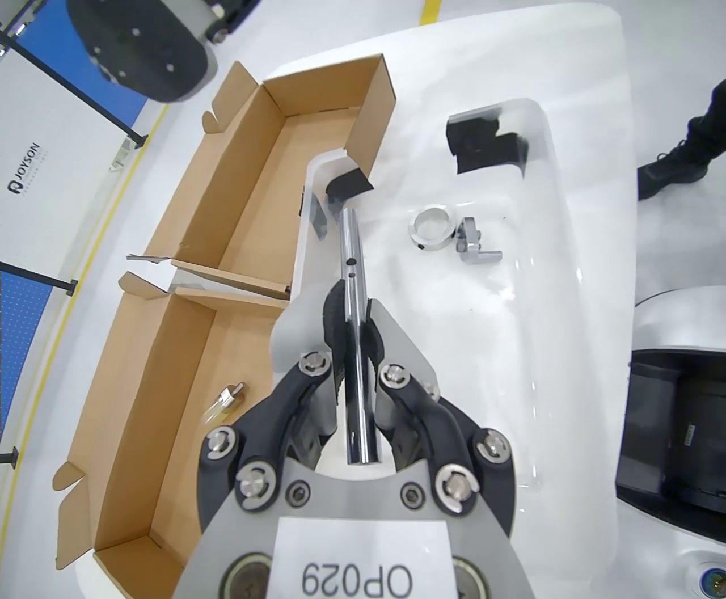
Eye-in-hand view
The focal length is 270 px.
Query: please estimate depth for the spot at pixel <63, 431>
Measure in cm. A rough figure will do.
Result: 159
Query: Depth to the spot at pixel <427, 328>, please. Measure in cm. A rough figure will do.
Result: 26
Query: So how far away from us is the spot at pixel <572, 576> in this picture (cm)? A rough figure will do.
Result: 17
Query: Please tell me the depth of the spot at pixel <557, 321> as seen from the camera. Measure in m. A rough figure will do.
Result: 0.22
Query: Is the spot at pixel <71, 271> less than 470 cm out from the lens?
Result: Yes
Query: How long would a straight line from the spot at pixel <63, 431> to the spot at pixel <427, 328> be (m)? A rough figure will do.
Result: 2.48
